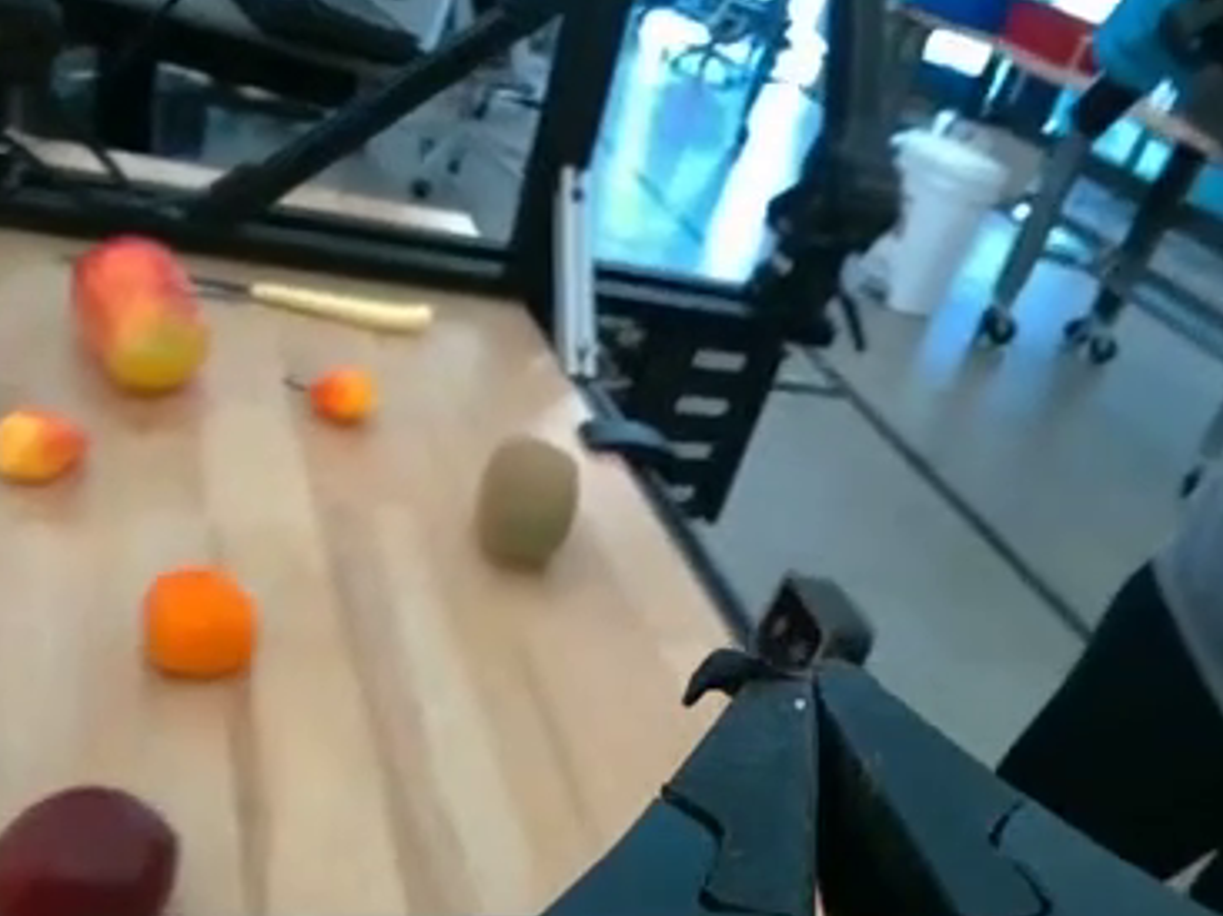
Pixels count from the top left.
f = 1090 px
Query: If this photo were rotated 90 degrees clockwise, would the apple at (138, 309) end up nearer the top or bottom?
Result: top
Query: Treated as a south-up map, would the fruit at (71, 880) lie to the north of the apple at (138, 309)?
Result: yes
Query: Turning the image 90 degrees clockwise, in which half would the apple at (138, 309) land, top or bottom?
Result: top
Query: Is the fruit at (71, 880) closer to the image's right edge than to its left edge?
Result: no
